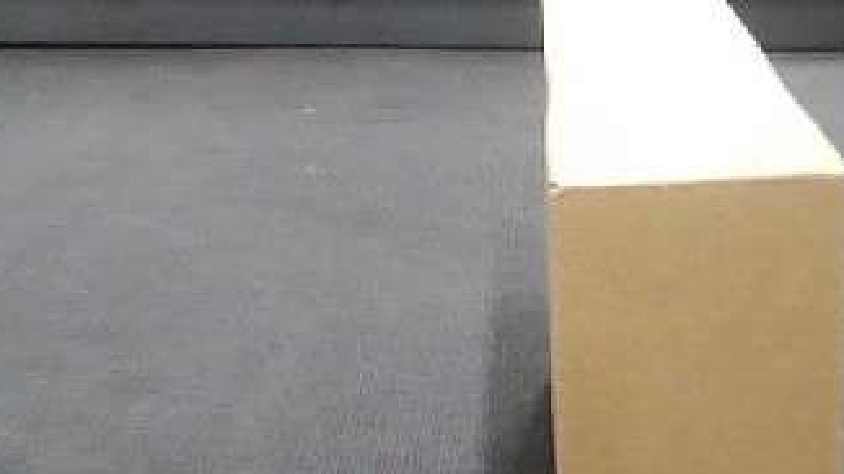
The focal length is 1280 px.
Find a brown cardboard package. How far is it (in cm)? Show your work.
Position in the image: (702, 200)
Endpoints: (555, 402), (842, 396)
Size in pixels = √((842 − 555)² + (402 − 396)²) = 287 px
Physical size ≈ 5.3 cm
Depth = focal length × physical size ÷ size in pixels = 1280 × 5.3 ÷ 287 = 23.6 cm
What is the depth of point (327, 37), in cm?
95.7
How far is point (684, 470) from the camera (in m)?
0.25
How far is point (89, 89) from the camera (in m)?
0.88
